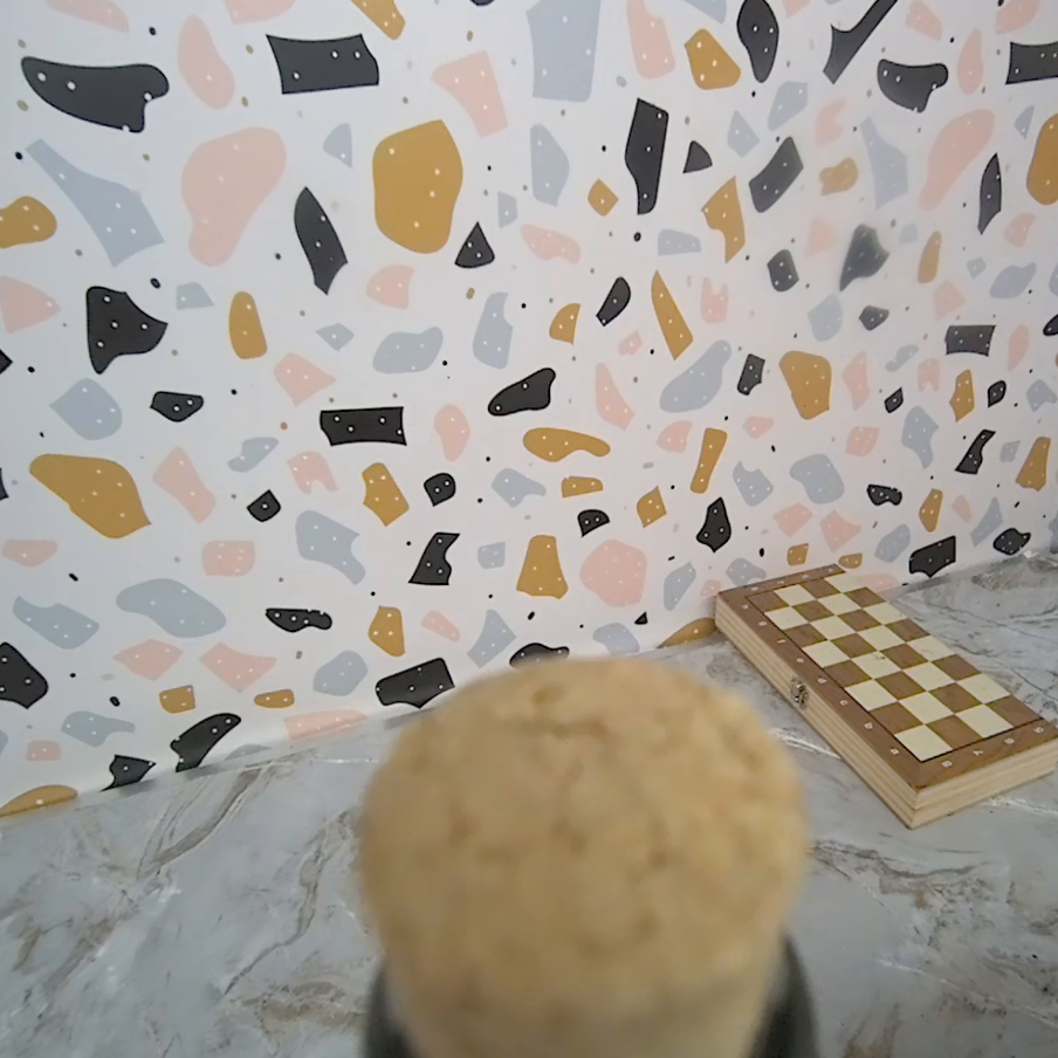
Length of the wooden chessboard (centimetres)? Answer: 23.3 centimetres or so.
